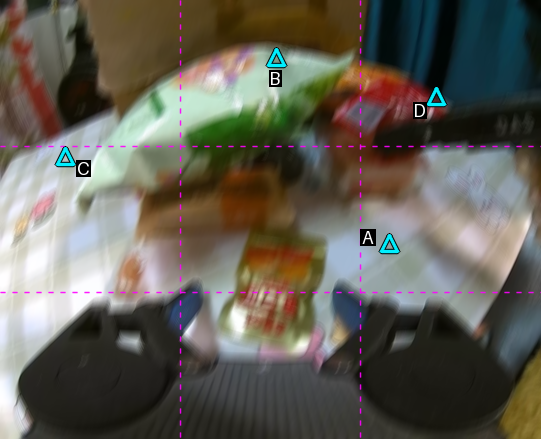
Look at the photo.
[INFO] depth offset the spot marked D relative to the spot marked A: 29.8 centimetres
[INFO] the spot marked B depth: 12.4 centimetres
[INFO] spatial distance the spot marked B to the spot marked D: 62.4 centimetres
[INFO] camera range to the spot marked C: 28.8 centimetres
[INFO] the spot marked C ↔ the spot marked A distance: 44.4 centimetres
